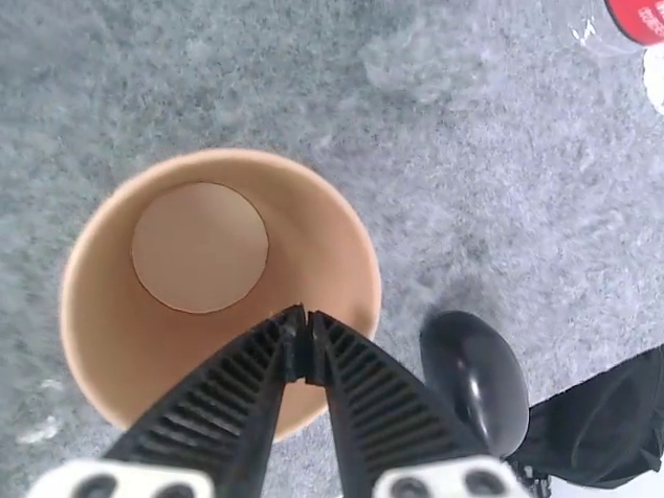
Which is farther out, the spot at (191,438) or the spot at (561,186)? Tell me briefly.
Answer: I'd go with the spot at (561,186).
depth of the spot at (137,47)
Tell me briefly.
Answer: It's roughly 17.2 cm from the lens.
Seen from the camera, which is farther off, the spot at (56,299) or the spot at (549,188)? Tell me briefly.
Answer: the spot at (549,188)
which is nearer, the spot at (626,22) or the spot at (521,316)
Tell me briefly.
Answer: the spot at (626,22)
Can you measure the spot at (521,316) to the spot at (137,47)? Tell me briefly.
Answer: ~22.2 cm
